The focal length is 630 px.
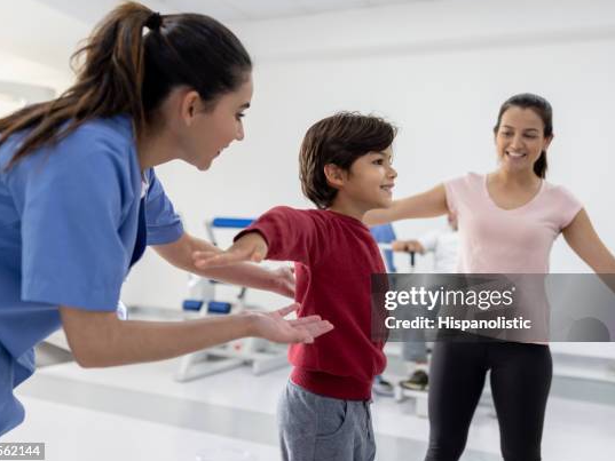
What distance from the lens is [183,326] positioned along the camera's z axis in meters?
0.87

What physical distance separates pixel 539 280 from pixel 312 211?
29.7 inches

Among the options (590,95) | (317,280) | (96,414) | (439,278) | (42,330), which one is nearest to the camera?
(42,330)

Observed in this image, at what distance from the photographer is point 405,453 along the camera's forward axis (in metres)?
2.84

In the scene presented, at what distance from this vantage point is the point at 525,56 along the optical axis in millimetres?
4480

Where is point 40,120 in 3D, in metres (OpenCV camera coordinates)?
(-0.37, -0.15, 0.87)

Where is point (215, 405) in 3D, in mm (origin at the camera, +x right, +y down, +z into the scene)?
(-520, 994, 3605)

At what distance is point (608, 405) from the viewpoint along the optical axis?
4001 mm

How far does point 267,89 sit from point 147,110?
14.8 ft

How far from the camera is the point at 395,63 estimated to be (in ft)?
16.1

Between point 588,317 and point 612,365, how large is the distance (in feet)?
7.97

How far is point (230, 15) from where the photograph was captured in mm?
5156

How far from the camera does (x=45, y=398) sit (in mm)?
3586

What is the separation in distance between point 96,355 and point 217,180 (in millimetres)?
4825

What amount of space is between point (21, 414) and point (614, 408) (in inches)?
152

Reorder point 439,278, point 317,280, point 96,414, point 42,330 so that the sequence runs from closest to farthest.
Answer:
point 42,330 < point 317,280 < point 439,278 < point 96,414

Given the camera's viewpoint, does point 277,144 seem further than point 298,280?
Yes

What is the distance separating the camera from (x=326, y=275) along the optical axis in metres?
1.17

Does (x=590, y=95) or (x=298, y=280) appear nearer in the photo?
(x=298, y=280)

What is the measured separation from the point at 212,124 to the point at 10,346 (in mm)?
428

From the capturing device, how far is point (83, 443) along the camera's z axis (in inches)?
112

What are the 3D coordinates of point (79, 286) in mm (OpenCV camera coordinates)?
(-282, 69, 786)

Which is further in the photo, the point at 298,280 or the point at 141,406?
the point at 141,406
